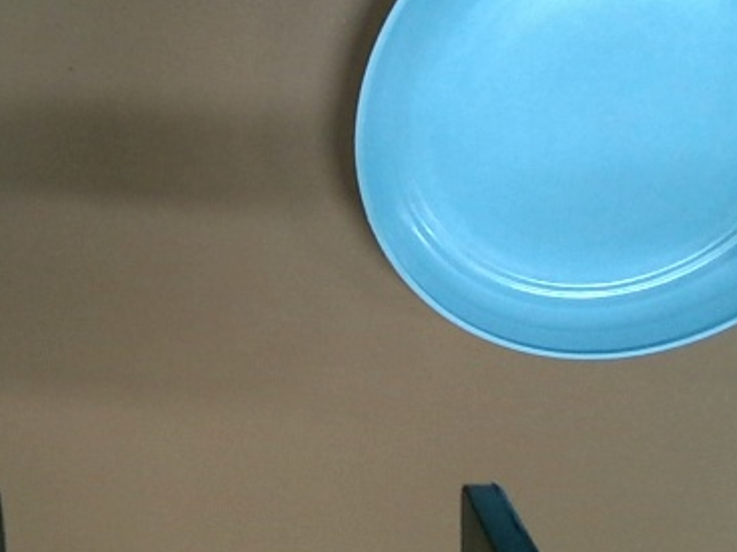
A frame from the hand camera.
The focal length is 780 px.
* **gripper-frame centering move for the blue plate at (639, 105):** right 0.15 meters and up 0.09 meters
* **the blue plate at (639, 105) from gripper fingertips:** 0.22 meters
